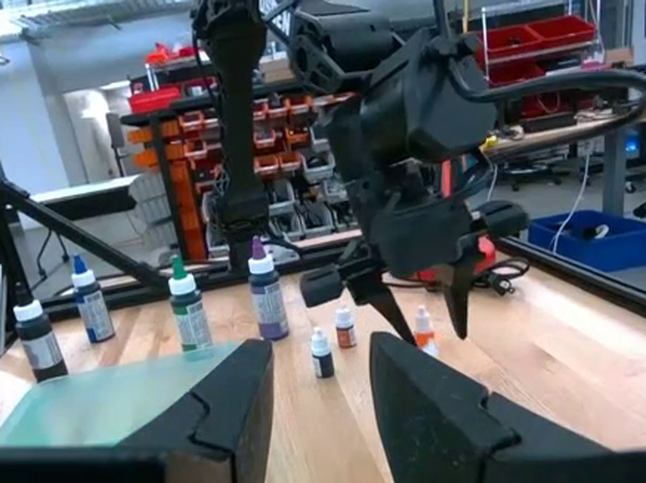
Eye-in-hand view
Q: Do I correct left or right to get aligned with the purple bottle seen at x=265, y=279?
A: left
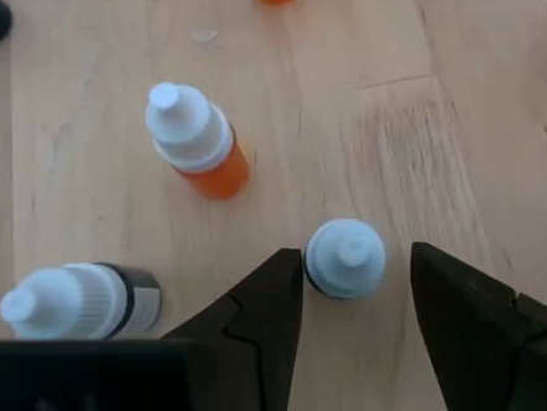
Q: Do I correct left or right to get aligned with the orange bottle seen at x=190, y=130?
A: left
